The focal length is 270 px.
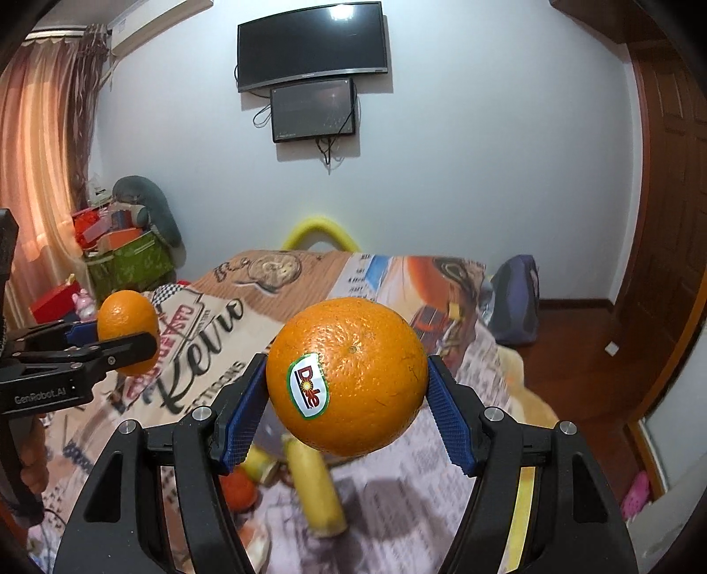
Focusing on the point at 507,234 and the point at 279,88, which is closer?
the point at 279,88

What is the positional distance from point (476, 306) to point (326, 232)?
0.97 m

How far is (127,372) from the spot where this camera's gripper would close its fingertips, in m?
0.15

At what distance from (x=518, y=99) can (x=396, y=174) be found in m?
0.81

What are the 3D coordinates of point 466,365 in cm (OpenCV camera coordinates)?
(18.9, 11.4, 38.7)

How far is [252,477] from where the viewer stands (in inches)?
8.92

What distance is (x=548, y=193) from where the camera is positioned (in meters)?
1.11

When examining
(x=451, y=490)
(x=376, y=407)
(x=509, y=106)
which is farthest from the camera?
(x=509, y=106)

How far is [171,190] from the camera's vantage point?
132.8 centimetres

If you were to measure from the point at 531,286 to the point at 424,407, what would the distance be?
1.18m

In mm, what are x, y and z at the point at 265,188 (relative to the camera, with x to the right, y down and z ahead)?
(-413, -538, 1298)

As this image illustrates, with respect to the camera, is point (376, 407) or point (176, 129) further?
point (176, 129)

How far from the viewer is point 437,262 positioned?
612mm

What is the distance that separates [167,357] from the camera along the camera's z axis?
0.40 meters

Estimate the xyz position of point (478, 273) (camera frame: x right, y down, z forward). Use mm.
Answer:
(342, -48, 641)

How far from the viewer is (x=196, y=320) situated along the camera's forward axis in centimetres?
49.6

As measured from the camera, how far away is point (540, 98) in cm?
86.4

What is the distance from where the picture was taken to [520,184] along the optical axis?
3.690ft

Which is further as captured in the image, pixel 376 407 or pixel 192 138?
pixel 192 138

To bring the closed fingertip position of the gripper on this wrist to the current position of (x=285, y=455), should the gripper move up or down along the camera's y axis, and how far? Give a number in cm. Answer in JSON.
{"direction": "down", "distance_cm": 14.0}

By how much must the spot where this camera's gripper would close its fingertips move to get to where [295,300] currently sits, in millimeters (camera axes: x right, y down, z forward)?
(-106, -21, 437)

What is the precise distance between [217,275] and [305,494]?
54.0 centimetres

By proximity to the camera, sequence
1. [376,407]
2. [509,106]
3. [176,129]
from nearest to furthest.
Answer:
[376,407], [509,106], [176,129]

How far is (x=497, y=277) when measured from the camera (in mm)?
1274

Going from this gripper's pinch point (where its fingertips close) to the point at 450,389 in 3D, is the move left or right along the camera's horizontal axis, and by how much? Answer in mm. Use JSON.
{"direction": "right", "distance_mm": 34}

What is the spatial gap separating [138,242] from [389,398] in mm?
1680

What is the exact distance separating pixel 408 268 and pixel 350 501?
0.48m
